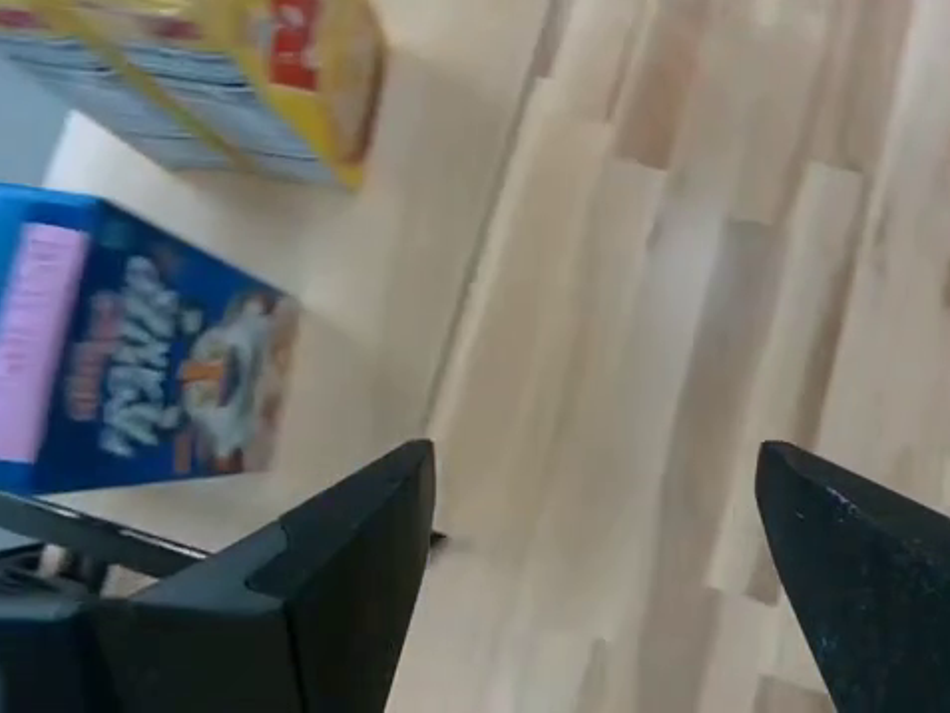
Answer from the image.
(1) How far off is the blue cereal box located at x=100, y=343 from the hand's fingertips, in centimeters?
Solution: 12.9 centimeters
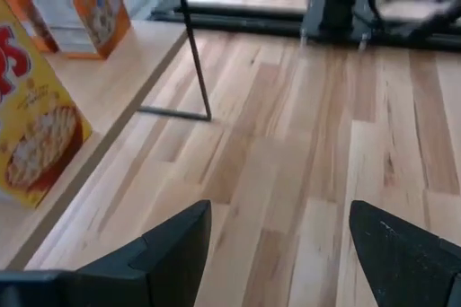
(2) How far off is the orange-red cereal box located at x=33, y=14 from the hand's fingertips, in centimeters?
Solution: 31.1 centimeters
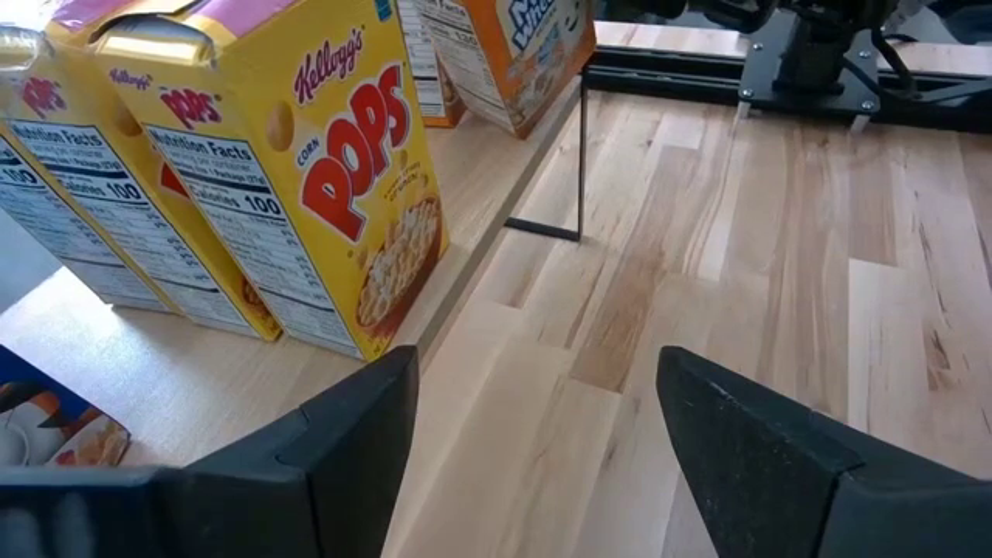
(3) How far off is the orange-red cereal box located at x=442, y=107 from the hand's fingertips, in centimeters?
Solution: 21.8 centimeters
